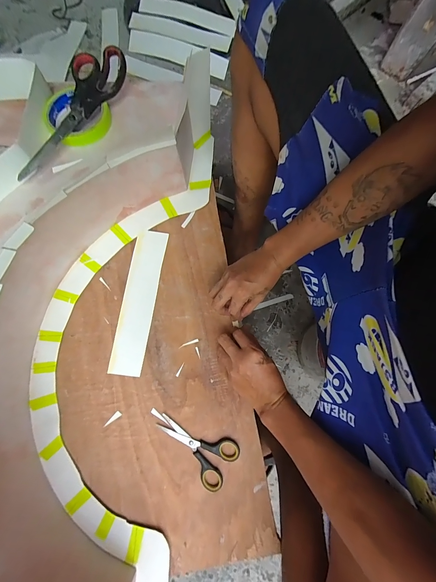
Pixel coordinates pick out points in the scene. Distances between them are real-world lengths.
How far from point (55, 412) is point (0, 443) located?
0.07 meters

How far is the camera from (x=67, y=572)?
315 millimetres

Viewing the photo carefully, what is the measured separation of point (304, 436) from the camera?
31.4cm

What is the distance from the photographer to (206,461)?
15.84 inches

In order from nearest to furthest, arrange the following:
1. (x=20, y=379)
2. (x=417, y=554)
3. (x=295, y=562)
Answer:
(x=417, y=554)
(x=295, y=562)
(x=20, y=379)

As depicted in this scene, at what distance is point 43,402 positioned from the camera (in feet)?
1.38

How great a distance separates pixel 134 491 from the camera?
0.39 m

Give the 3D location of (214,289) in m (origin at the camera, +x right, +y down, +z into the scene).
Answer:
(-0.006, -0.003, 0.425)

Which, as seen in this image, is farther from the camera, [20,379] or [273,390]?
[20,379]

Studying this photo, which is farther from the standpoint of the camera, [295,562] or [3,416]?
[3,416]

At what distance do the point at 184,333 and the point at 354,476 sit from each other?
11.82 inches

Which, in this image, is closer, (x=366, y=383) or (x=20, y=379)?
(x=366, y=383)

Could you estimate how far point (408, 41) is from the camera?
0.80 m

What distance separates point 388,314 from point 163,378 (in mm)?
346

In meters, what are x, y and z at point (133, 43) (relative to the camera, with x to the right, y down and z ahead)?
(-0.299, -0.878, 0.897)

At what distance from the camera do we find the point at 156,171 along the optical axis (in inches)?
16.93

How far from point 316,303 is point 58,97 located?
501mm

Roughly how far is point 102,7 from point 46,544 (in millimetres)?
1547

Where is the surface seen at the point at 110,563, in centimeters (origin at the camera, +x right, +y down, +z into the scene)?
(-15.1, 38.2, 35.4)

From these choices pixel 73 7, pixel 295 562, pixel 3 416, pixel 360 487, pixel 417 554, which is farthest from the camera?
pixel 73 7

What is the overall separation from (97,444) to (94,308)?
0.735ft

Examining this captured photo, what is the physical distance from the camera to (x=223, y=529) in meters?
0.39

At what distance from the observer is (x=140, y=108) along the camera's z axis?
15.61 inches
